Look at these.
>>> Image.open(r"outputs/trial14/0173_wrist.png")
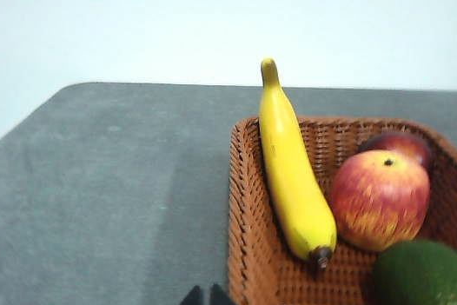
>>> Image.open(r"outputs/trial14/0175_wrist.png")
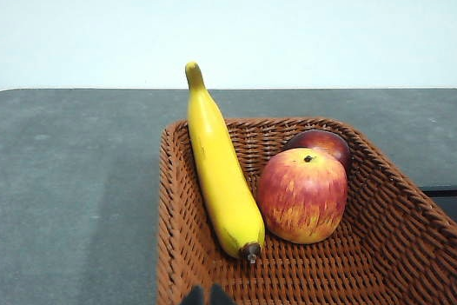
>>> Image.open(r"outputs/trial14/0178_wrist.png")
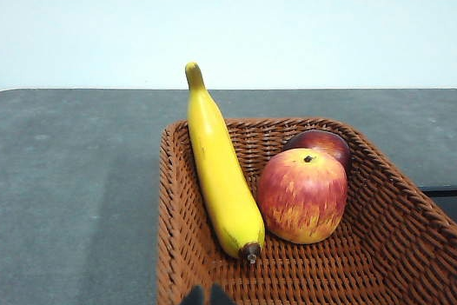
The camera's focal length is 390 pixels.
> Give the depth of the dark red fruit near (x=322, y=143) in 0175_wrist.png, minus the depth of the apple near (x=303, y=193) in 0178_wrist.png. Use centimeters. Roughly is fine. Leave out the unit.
6
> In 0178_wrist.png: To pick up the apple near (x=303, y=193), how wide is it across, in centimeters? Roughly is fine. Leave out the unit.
7
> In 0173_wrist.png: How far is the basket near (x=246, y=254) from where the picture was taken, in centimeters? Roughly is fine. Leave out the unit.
23
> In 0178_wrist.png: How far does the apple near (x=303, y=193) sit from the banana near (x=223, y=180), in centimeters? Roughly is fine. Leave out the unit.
7
